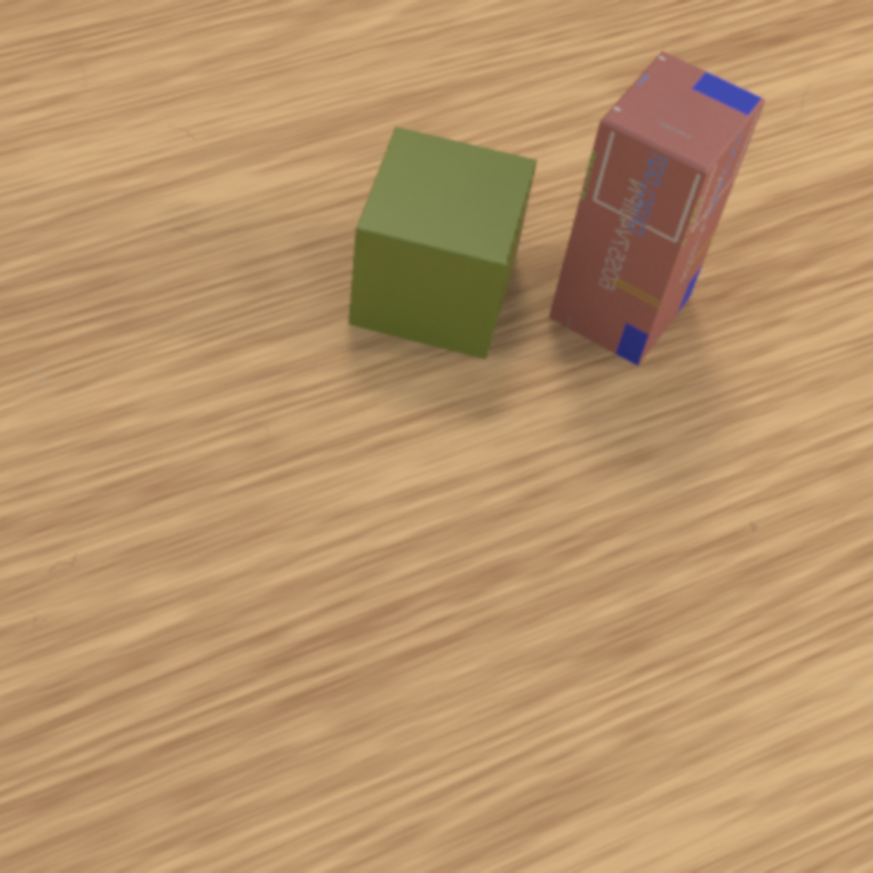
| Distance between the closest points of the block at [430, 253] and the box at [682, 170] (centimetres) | 1.4 |
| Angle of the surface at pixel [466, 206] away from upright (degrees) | 90 |
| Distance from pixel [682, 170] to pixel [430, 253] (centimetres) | 6.7 |
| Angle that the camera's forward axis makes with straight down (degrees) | 35 |
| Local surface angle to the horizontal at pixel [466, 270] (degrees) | 90 |
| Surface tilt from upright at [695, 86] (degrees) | 90 |
